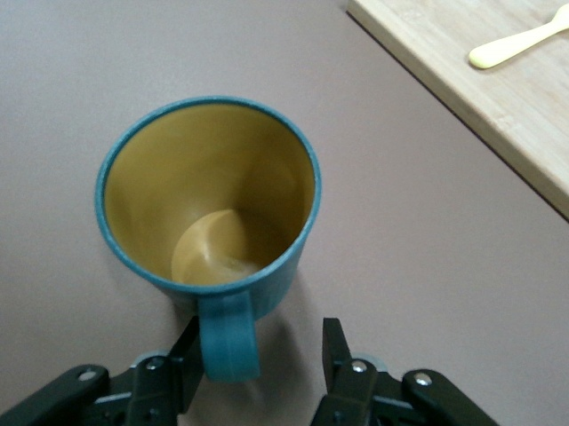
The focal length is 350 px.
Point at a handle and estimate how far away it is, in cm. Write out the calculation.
Pixel: (228, 337)
Edges: (223, 296), (233, 382)
Size in the image = sqrt((233 - 223)^2 + (382 - 296)^2) = 87 px
Actual size: about 3.0 cm
Depth = focal length * actual size / size in the image = 350 * 3.0 / 87 = 12.1 cm
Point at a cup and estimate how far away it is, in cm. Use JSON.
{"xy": [208, 190], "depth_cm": 19.7}
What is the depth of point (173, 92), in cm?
27.2
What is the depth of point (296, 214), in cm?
17.8
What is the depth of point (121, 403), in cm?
10.3
